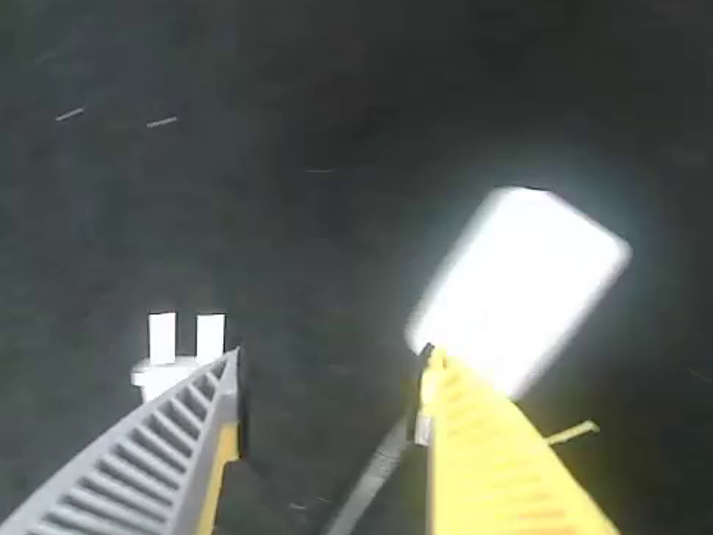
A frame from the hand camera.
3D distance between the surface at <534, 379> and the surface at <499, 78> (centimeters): 8.3
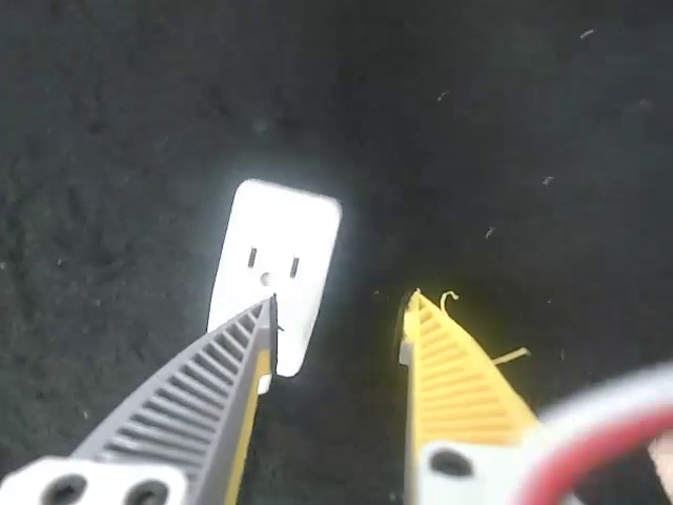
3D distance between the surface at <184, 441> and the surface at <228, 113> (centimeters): 11.6
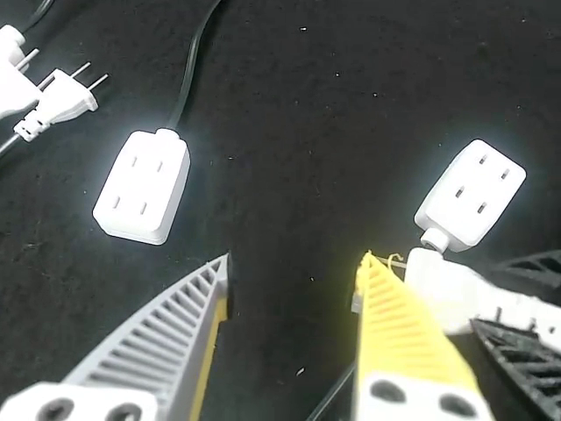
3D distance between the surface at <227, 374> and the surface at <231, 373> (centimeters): 0.2
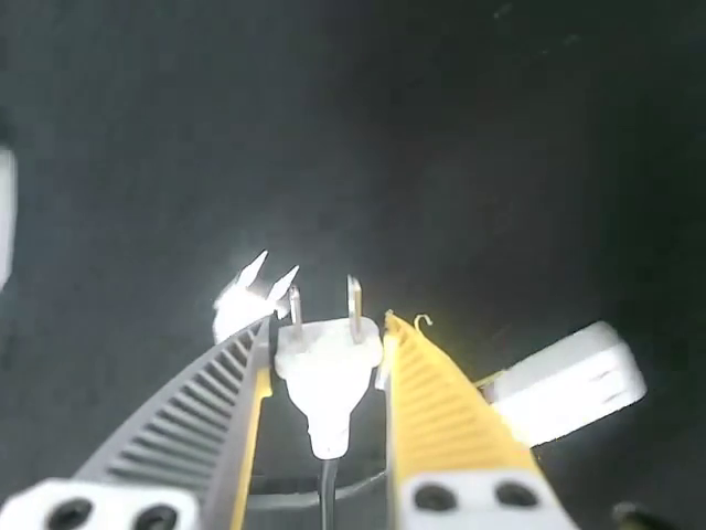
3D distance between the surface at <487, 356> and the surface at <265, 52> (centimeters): 14.3
